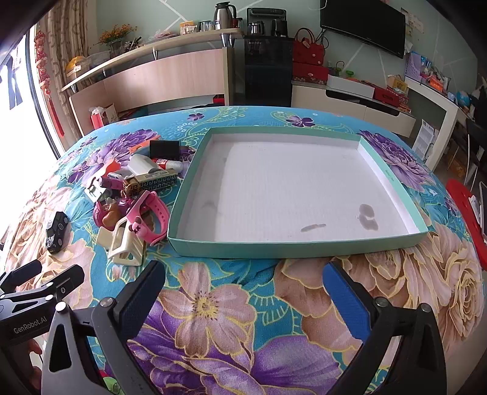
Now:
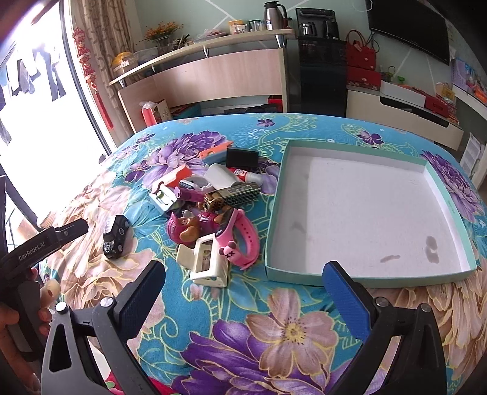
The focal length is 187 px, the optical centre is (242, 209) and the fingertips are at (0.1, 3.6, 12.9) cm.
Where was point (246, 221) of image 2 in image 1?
[158, 202]
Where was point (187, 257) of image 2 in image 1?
[105, 238]
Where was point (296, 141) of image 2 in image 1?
[218, 128]
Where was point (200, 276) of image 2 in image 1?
[114, 253]
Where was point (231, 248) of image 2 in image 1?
[137, 223]
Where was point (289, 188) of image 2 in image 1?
[206, 171]
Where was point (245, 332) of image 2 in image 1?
[158, 308]
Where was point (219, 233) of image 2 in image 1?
[128, 210]
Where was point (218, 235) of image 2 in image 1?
[127, 212]
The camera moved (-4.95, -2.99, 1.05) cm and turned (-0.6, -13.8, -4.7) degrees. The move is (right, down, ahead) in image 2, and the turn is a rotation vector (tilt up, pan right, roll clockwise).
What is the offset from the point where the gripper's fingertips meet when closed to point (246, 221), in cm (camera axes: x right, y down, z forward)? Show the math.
Same point in image 1: (158, 202)
Lens distortion: too large to triangulate
Depth ~ 20.8 cm
Right of the camera = (x - centre x) * depth / focal length = (246 - 242) * 20.8 / 187 = 0.4 cm
Down from the camera = (y - centre y) * depth / focal length = (221 - 209) * 20.8 / 187 = 1.3 cm
Offset = (right, down, depth) - fingertips = (0.4, 1.3, 20.8) - (0.1, 3.6, 12.9) = (0.3, -2.3, 7.9) cm
Between the fingers? no
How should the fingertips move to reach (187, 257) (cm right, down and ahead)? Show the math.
Same point in image 1: (105, 238)
Lens distortion: noticeable, but triangulation still works here
With the camera's turn undone = (105, 238) rotated by (0.6, 13.8, 4.7) degrees = (163, 224)
Disparity in y = 224 - 257 = -33 px
Pixels from centre = 224 - 209 = 15 px
Depth = (focal length * move down - pixels from centre * move ahead) / disparity = (187 * (-2.99) - 15 * 1.05) / (-33) = (-559.13 - 15.75) / (-33) = -574.88 / (-33) = 17.4 cm
Right of the camera ~ -5.5 cm
Down from the camera ~ 4.8 cm
Offset = (right, down, depth) - fingertips = (-5.5, 4.8, 17.4) - (0.1, 3.6, 12.9) = (-5.6, 1.2, 4.5) cm
Between the fingers? no
